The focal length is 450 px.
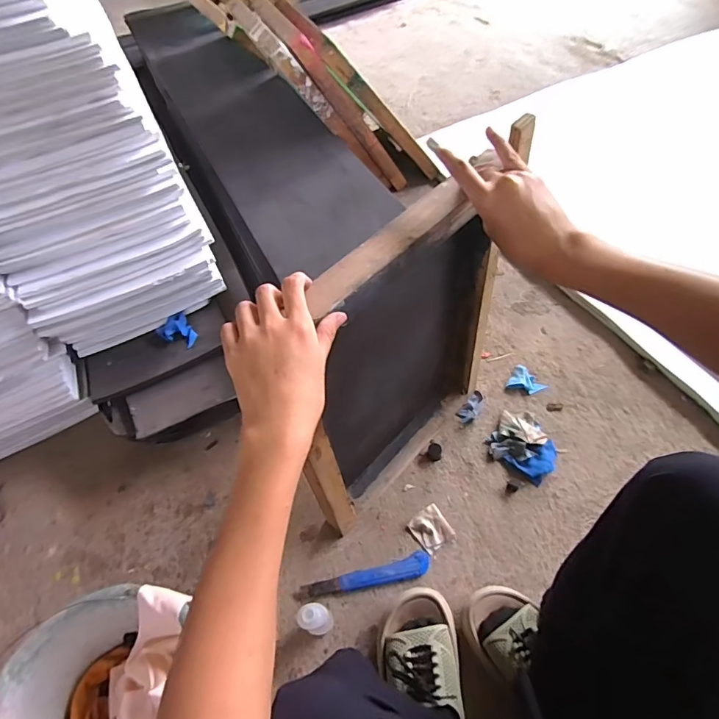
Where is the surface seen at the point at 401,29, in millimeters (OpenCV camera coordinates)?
(174, -1386, 1884)

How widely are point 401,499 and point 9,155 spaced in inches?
29.40

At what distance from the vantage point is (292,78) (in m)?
0.928

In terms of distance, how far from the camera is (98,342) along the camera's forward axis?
0.794 meters

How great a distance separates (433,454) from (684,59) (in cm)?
145.7

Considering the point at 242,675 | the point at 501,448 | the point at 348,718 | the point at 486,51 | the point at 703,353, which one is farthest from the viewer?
the point at 486,51

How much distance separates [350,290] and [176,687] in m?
0.291

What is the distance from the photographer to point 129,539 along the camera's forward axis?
731 millimetres

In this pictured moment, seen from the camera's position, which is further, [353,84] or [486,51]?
[486,51]

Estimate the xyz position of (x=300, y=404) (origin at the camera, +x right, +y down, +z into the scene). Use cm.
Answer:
(-4.1, 3.2, 31.4)

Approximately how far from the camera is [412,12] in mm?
1954

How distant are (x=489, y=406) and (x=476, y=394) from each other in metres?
0.032

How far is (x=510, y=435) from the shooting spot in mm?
762

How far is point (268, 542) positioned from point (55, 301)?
25.73 inches

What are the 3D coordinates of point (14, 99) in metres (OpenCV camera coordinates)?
(-0.433, -0.326, 0.563)

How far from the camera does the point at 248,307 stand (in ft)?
1.176

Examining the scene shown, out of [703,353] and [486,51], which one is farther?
[486,51]

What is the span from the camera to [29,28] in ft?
1.702

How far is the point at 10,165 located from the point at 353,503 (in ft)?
2.239

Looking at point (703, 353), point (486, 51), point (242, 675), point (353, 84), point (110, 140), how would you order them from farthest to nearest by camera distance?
point (486, 51)
point (353, 84)
point (110, 140)
point (703, 353)
point (242, 675)

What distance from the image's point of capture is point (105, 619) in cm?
58.2

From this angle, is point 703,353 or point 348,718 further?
point 703,353

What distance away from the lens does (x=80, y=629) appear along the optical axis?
55.9cm
